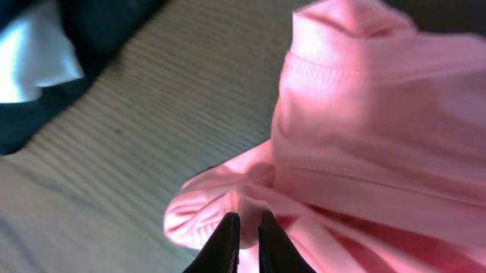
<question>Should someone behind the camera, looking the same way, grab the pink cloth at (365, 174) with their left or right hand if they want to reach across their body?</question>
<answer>left</answer>
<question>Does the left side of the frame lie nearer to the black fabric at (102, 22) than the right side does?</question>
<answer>yes</answer>
